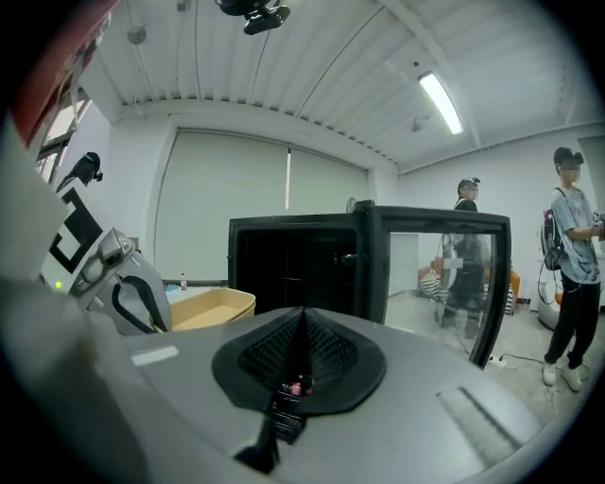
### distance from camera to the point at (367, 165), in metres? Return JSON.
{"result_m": 2.847}

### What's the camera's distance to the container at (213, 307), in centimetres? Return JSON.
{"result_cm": 25.3}

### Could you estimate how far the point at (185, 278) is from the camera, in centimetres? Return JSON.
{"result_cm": 164.8}

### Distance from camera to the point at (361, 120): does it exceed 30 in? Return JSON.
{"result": true}

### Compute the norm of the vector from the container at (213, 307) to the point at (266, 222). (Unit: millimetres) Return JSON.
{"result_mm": 241}

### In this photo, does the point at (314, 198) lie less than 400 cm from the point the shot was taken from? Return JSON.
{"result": true}

